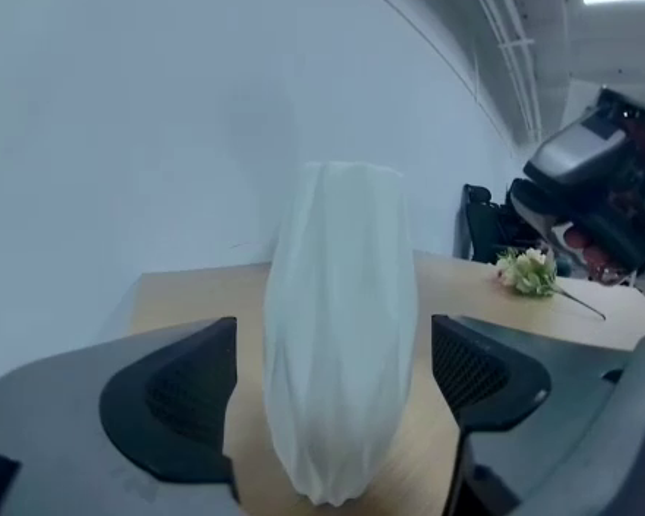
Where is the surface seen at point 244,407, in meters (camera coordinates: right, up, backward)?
(-0.074, -0.145, -0.196)

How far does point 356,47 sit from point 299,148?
0.550m

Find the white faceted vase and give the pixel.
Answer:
(340,328)

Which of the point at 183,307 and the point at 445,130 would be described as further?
the point at 445,130

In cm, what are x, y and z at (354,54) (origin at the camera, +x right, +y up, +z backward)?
(12.0, 81.0, -65.1)

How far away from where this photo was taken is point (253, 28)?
0.428 m

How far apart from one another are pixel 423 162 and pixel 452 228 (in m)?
0.664

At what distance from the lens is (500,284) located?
50.5cm

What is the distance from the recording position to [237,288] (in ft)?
1.543

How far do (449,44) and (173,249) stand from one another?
2.233 metres

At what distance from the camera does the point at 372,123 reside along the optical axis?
2.599 feet

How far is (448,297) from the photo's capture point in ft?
1.516

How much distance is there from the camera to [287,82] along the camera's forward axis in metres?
0.547

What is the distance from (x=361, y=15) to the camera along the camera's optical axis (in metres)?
0.608

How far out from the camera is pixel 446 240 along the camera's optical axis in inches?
57.59

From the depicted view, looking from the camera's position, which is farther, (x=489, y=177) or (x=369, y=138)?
(x=489, y=177)

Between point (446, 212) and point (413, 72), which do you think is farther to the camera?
point (446, 212)

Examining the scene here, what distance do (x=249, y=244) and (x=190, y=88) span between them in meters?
0.450
